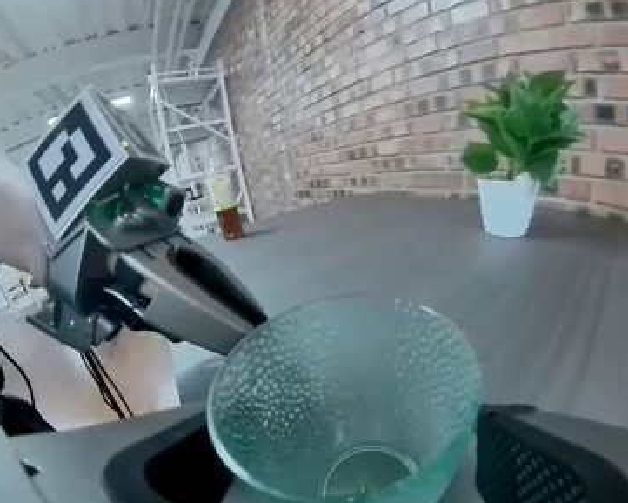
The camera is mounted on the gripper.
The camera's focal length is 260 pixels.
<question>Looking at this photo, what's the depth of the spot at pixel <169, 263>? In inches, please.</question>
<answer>6.5</answer>
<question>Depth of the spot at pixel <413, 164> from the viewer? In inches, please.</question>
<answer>33.5</answer>
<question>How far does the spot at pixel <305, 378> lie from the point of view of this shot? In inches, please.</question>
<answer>3.7</answer>
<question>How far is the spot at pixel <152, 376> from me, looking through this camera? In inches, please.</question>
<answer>58.9</answer>
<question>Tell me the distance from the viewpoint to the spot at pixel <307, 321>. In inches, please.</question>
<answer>3.7</answer>
